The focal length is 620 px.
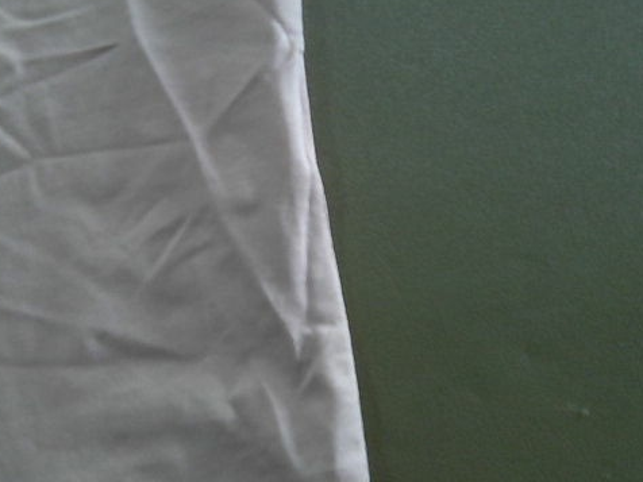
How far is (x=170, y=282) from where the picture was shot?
0.150 meters

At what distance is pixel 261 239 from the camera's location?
0.496ft

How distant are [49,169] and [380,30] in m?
0.090

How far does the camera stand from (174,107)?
155 mm

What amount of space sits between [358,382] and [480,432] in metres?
0.030

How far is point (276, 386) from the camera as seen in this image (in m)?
0.148

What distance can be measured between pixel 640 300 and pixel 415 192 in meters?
0.058

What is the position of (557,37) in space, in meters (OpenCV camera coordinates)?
(0.058, -0.050, 0.158)

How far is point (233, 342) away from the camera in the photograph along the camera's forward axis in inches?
5.86

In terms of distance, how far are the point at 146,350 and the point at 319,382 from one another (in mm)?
43

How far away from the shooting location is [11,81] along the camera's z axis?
0.156 metres

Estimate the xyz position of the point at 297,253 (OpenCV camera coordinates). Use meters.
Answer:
(-0.006, 0.003, 0.151)

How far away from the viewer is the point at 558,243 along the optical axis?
152 mm

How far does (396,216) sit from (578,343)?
0.052 meters

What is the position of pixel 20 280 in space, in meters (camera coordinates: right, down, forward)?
(-0.075, 0.010, 0.151)

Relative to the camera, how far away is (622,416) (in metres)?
0.148

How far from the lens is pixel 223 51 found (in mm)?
157
